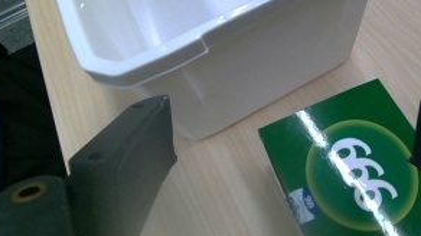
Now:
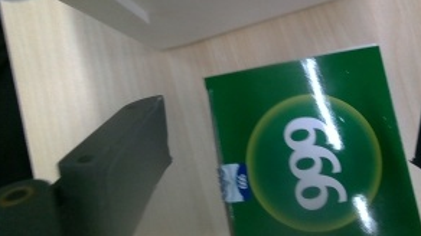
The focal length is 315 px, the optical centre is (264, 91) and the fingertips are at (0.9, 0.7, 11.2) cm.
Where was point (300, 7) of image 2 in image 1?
[306, 81]
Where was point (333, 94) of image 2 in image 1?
[359, 117]
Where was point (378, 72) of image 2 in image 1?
[386, 96]
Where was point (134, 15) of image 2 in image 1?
[196, 95]
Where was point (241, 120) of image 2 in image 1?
[295, 152]
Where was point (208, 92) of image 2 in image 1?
[262, 141]
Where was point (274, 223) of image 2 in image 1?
[343, 230]
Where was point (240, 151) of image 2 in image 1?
[300, 178]
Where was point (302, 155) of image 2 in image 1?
[351, 167]
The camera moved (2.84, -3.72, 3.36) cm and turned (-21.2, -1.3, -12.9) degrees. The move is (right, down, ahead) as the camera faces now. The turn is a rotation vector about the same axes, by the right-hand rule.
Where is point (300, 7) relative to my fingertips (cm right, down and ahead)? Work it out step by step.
Same point in image 1: (306, 81)
Lens distortion: small
Without the rotation = (306, 81) rotated by (21.2, 1.3, 12.9) degrees = (332, -30)
Disparity in y = -30 - 7 = -37 px
Pixels from centre = -30 - 91 = -121 px
Depth = (focal length · move down - pixels from centre · move ahead) / disparity = (315 · (-3.72) - (-121) · 3.36) / (-37) = (-1171.8 - (-406.56)) / (-37) = -765.24 / (-37) = 20.7 cm
Right of the camera = (x - centre x) · depth / focal length = (300 - 264) · 20.7 / 315 = 2.4 cm
Down from the camera = (y - centre y) · depth / focal length = (7 - 91) · 20.7 / 315 = -5.5 cm
Offset = (right, down, depth) - fingertips = (2.4, -5.5, 20.7) - (0.9, 0.7, 11.2) = (1.5, -6.2, 9.5) cm
Between the fingers? no
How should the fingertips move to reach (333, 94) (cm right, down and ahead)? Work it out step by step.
Same point in image 1: (359, 117)
Lens distortion: small
Without the rotation = (359, 117) rotated by (21.2, 1.3, 12.9) degrees = (374, 21)
Disparity in y = 21 - 94 = -73 px
Pixels from centre = 21 - 91 = -70 px
Depth = (focal length · move down - pixels from centre · move ahead) / disparity = (315 · (-3.72) - (-70) · 3.36) / (-73) = (-1171.8 - (-235.2)) / (-73) = -936.6 / (-73) = 12.8 cm
Right of the camera = (x - centre x) · depth / focal length = (333 - 264) · 12.8 / 315 = 2.8 cm
Down from the camera = (y - centre y) · depth / focal length = (94 - 91) · 12.8 / 315 = 0.1 cm
Offset = (right, down, depth) - fingertips = (2.8, 0.1, 12.8) - (0.9, 0.7, 11.2) = (1.9, -0.6, 1.6) cm
Between the fingers? no
